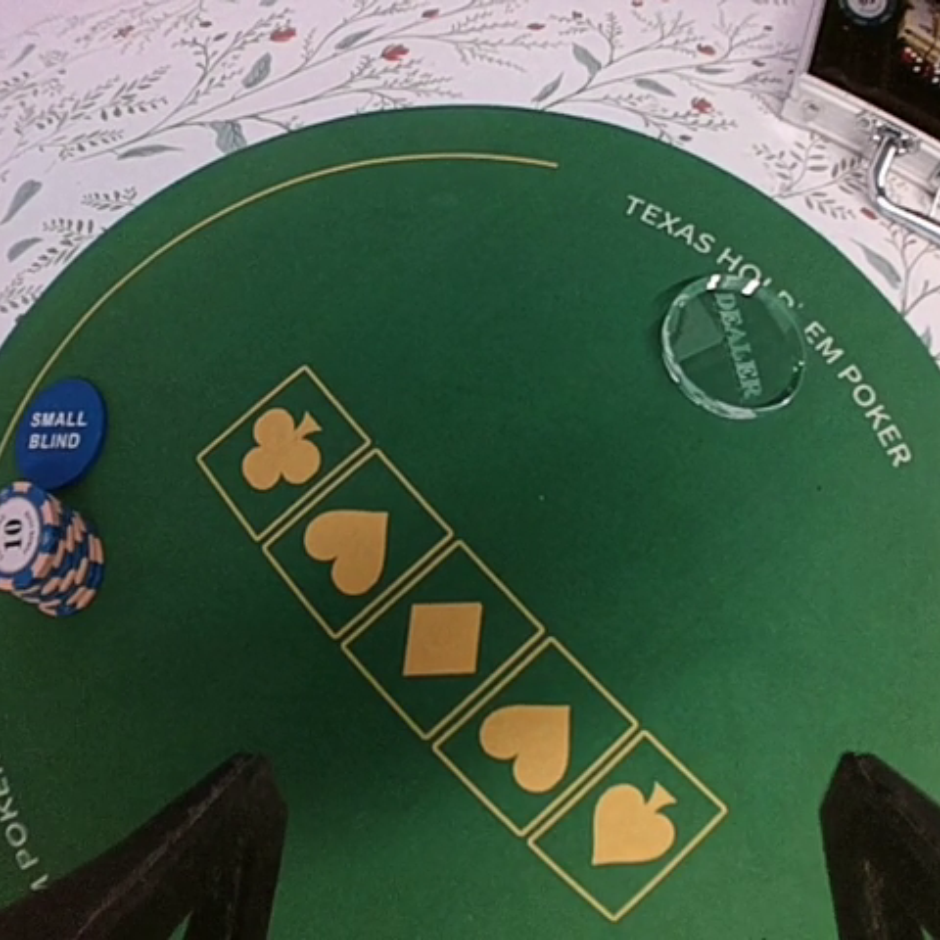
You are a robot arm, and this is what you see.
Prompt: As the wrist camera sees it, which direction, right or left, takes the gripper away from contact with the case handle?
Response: left

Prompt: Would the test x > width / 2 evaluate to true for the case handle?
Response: yes

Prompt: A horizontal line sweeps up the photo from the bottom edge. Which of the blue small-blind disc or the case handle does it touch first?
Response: the blue small-blind disc

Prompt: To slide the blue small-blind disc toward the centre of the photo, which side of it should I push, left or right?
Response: left

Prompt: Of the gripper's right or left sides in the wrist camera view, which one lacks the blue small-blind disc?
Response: right

